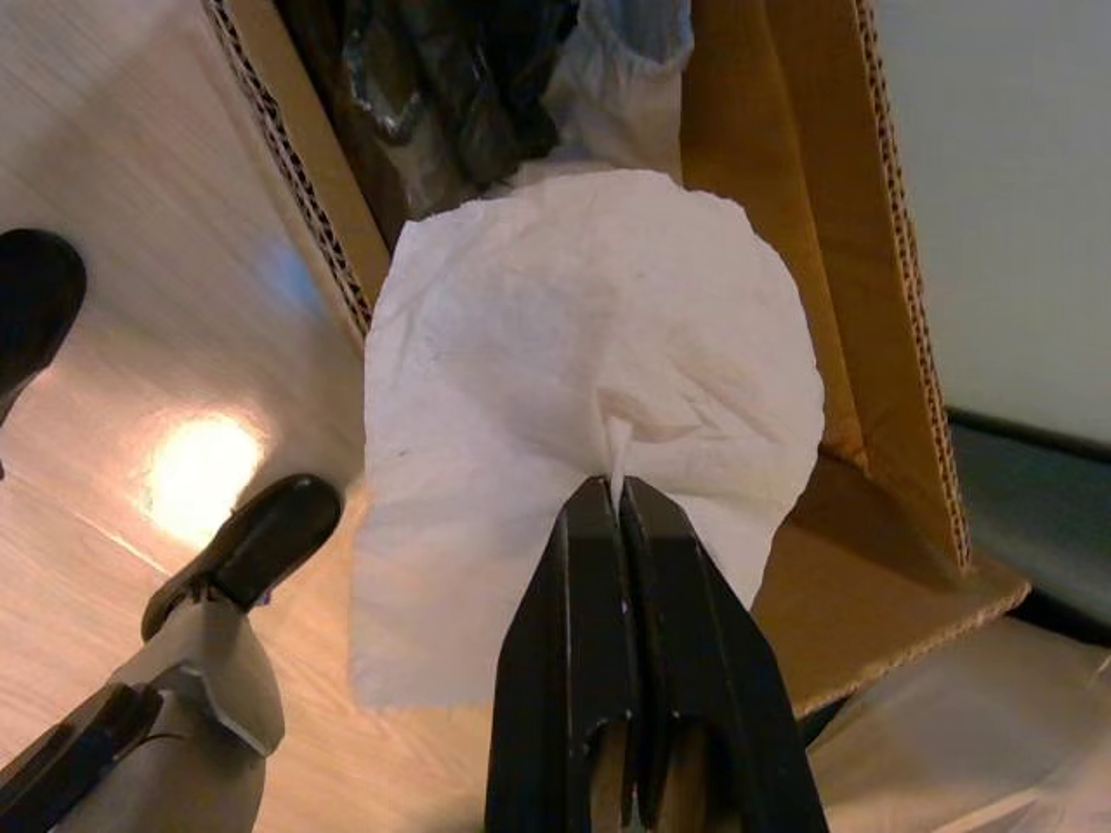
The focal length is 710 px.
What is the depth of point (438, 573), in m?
0.122
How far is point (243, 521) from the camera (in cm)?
57.3
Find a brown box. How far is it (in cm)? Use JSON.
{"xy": [874, 580], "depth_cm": 28.2}
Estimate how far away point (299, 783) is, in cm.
69.0
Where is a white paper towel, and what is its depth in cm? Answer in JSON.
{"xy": [573, 325], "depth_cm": 11.7}
